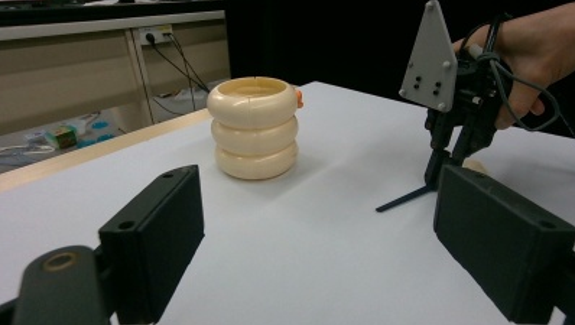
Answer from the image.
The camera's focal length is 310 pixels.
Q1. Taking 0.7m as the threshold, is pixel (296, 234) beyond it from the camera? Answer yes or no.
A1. No

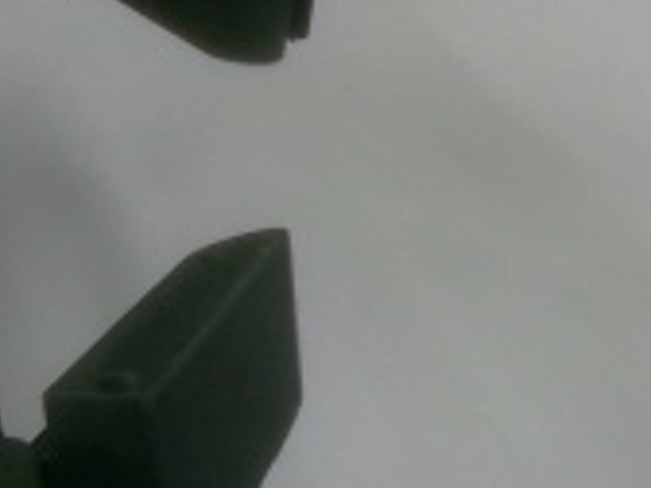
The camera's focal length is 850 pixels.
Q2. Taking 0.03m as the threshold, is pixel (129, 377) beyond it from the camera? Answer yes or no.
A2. Yes

